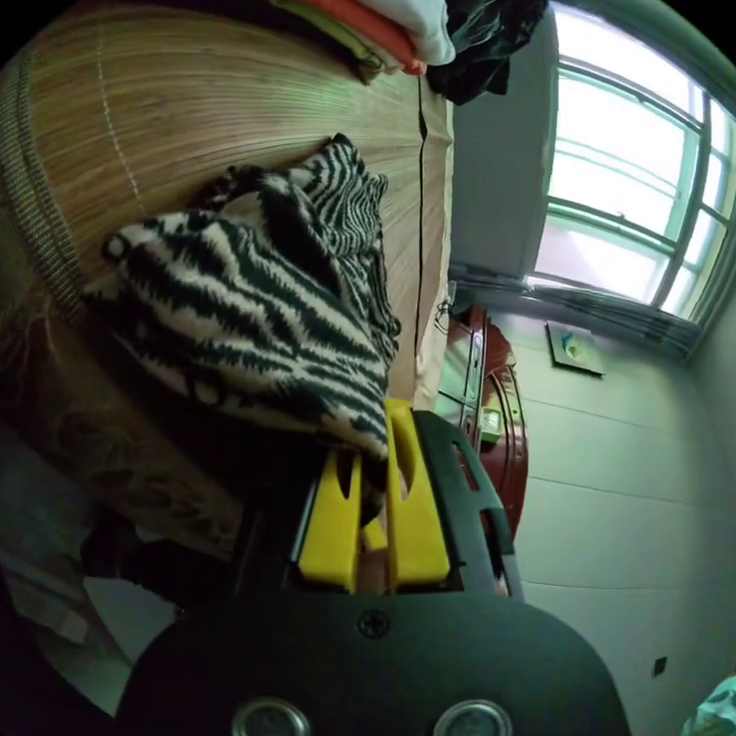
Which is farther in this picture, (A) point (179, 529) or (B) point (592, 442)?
(B) point (592, 442)

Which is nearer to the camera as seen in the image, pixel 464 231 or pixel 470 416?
pixel 470 416

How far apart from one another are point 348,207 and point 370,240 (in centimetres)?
6.7

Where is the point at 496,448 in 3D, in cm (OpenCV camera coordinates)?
(92.9, 56.0, 185.3)

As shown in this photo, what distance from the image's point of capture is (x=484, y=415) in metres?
1.96

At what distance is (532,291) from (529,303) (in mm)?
146

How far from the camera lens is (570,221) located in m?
2.34

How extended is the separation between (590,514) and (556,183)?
295.9 centimetres

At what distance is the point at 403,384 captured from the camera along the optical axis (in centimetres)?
120.5

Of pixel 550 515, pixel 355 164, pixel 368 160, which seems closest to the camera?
pixel 355 164

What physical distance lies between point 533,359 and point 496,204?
1.57 meters

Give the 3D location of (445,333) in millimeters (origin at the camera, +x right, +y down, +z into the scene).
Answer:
(614, -285, 2204)

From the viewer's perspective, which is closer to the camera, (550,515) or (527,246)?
(550,515)

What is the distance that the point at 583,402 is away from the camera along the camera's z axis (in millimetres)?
2124

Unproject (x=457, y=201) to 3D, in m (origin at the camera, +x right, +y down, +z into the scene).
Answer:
(0.855, -1.655, 2.459)

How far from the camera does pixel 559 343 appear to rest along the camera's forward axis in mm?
2624

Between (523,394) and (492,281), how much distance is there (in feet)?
4.28

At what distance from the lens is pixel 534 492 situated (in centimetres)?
168.3

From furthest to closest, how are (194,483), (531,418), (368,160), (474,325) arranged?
(474,325)
(531,418)
(368,160)
(194,483)

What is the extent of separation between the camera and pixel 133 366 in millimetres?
126

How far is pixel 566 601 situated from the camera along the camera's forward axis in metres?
1.10

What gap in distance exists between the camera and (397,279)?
0.78 m

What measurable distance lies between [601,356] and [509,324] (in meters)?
1.11
